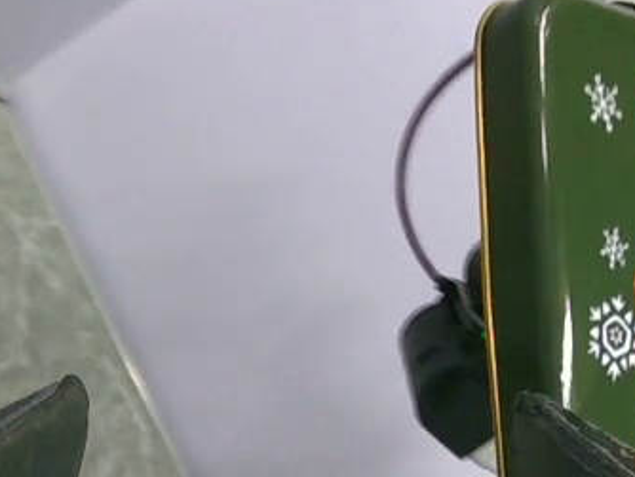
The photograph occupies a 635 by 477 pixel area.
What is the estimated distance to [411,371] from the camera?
16.78 inches

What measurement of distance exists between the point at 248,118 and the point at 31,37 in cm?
28.8

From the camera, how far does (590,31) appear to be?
6.93 inches

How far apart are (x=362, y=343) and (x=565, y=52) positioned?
73.3 cm

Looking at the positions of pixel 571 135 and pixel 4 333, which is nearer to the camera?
pixel 571 135

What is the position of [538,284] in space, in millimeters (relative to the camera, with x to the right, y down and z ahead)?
(47, 10, 156)

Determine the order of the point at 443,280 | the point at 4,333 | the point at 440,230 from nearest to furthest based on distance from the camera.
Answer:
the point at 443,280 → the point at 4,333 → the point at 440,230

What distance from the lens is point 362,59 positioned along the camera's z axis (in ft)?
2.937

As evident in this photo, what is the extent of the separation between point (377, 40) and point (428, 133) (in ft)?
0.411

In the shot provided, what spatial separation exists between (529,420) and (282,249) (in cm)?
78.2

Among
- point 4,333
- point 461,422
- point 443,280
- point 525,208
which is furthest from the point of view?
point 4,333

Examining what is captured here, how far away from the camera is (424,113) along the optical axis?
867 mm

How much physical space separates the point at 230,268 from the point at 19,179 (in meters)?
0.268

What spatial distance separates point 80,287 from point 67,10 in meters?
0.337

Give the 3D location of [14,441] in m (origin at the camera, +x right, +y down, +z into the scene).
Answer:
(-0.048, 0.032, 0.115)

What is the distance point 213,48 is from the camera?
0.941 m

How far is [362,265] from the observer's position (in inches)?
34.90

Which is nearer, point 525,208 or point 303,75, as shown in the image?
point 525,208

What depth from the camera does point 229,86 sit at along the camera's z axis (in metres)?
0.934

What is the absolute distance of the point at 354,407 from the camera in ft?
2.900

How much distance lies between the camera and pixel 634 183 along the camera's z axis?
0.174m

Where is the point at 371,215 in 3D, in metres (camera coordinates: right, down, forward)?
(0.064, -0.025, 0.886)

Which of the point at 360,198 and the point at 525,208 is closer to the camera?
the point at 525,208
